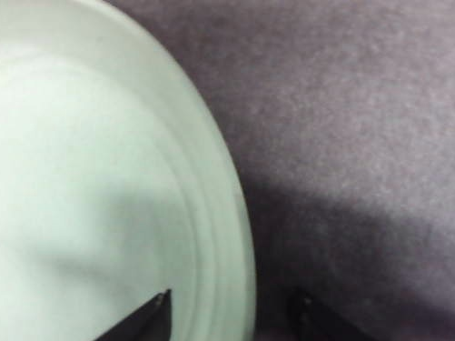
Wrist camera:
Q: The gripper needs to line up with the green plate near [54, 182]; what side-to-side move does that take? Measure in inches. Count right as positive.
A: -2.6
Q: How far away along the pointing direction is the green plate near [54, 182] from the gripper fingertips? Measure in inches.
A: 1.3
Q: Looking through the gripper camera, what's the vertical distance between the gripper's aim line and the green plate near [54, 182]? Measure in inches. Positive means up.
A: 1.2
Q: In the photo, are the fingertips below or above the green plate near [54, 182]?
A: below
